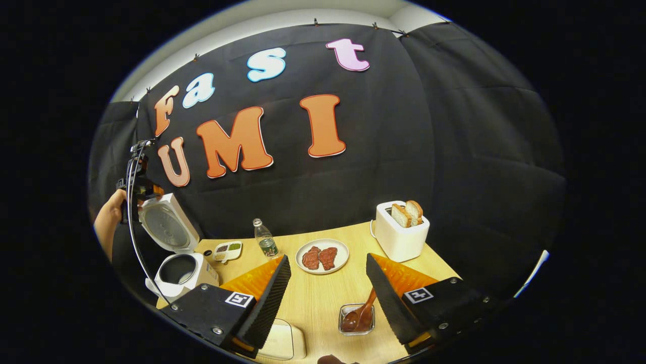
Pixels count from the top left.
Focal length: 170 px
[request] How far away from the viewer does point (307, 151) sit, in centimetres? Round it.
[reply] 68 centimetres
[request] What's the range from the camera to point (413, 167), in centimetres? Round it.
[reply] 75 centimetres
[request] Does the gap between the lens and point (286, 115) exceed 38 centimetres?
[reply] yes
[request] distance point (409, 227) and point (413, 167)
In centimetres, please. Round it.
[reply] 47 centimetres
[request] Could you estimate how far point (247, 98) is from the camera, in centimetres? Round it.
[reply] 57 centimetres
[request] between point (340, 87) and point (409, 227) which is further from camera
[reply] point (340, 87)
